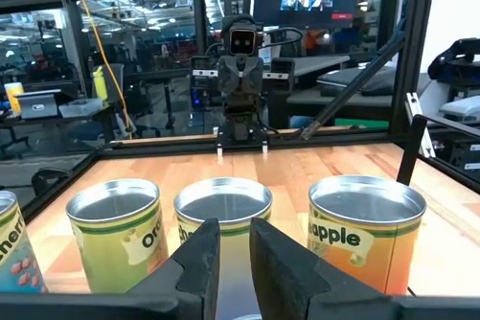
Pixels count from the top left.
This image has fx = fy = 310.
Distance from the fingertips to the cylindrical tin at column 368, row 209: 0.14 metres.
